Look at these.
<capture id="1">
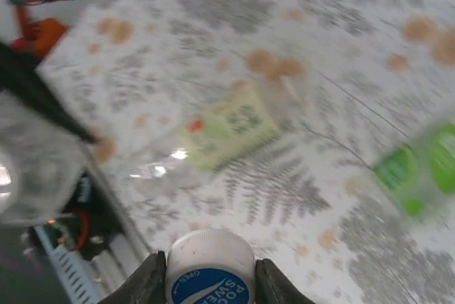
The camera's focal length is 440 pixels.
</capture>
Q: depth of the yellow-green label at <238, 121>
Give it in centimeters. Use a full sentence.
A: Measured from the camera, the yellow-green label at <238, 121> is 45.4 cm away.
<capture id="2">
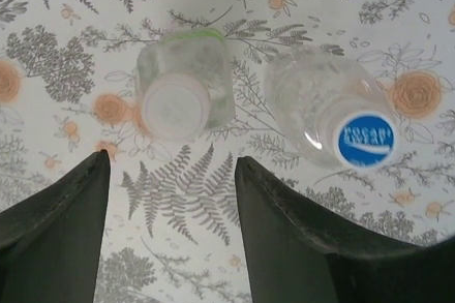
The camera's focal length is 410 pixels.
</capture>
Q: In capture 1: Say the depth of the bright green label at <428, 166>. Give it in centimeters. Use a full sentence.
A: In camera coordinates, the bright green label at <428, 166> has a depth of 35.3 cm.
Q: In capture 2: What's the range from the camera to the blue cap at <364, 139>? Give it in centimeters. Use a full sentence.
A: The distance from the camera to the blue cap at <364, 139> is 18.2 cm.
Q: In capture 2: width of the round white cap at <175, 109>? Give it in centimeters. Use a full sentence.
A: For the round white cap at <175, 109>, the width is 3.3 cm.
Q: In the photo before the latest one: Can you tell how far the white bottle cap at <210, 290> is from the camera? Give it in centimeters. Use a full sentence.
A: From where the picture was taken, the white bottle cap at <210, 290> is about 13.8 cm away.
